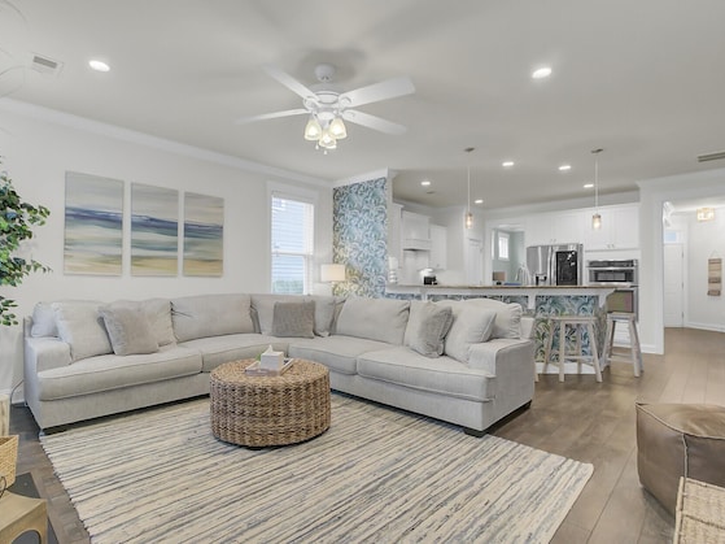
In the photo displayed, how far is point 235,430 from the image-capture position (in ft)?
8.32

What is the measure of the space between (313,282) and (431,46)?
4.01 meters

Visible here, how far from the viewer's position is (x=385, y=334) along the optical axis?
159 inches

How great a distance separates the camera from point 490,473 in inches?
90.8

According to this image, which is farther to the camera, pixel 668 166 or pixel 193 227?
pixel 668 166

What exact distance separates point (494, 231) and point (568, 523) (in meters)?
8.08

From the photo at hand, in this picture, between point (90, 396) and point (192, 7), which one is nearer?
point (192, 7)

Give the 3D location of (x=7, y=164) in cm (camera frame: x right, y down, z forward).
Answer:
(-317, -96, 329)

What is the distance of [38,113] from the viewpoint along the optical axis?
3430 millimetres

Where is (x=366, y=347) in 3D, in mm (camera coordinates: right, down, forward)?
(29, 734, 3784)

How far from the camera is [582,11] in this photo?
2269 mm

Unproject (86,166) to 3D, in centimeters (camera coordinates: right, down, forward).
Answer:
(-278, -105, 374)

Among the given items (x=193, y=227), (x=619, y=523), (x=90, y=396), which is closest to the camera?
(x=619, y=523)

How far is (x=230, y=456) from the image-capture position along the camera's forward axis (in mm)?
2425

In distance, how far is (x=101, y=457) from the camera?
2.35 meters

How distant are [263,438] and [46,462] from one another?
4.29 feet

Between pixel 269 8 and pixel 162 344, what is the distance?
2964 mm

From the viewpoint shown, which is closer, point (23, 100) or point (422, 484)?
point (422, 484)

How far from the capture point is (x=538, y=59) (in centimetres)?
275

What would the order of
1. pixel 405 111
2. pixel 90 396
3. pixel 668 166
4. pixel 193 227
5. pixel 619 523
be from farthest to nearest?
pixel 668 166 → pixel 193 227 → pixel 405 111 → pixel 90 396 → pixel 619 523

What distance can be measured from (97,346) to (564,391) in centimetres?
435

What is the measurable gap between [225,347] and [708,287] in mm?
10309

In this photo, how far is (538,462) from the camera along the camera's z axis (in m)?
2.45
